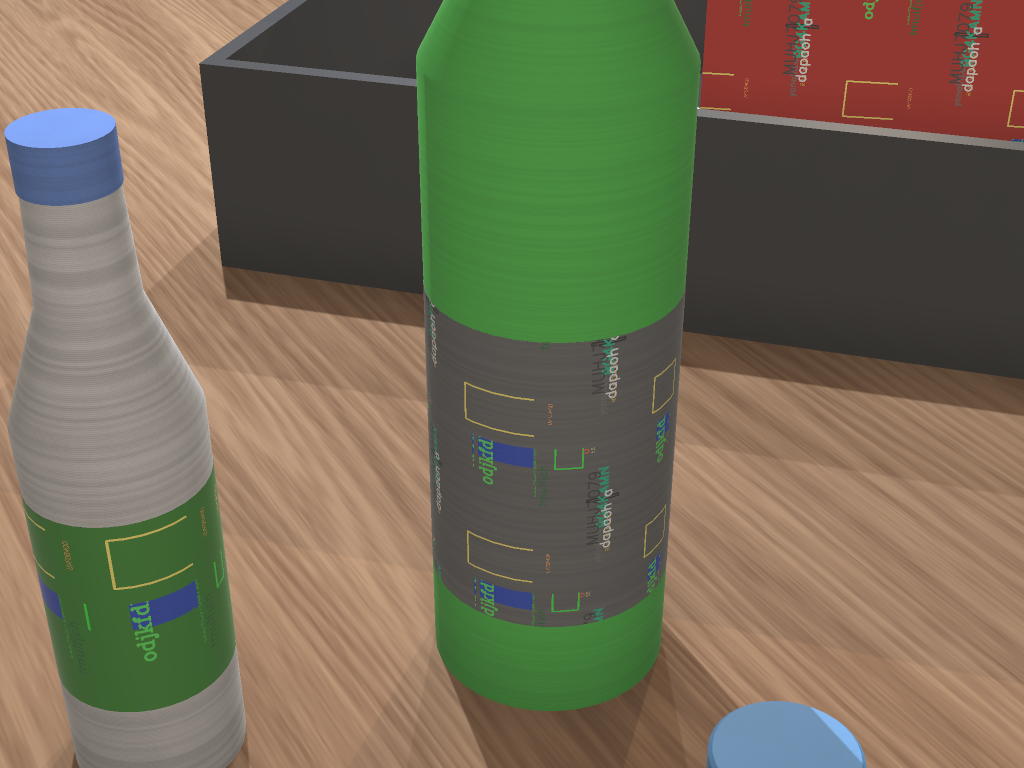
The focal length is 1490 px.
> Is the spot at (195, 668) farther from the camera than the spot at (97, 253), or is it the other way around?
the spot at (195, 668)
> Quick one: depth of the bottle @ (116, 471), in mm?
439 millimetres
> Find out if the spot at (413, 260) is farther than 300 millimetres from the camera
yes
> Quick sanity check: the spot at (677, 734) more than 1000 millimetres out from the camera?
no
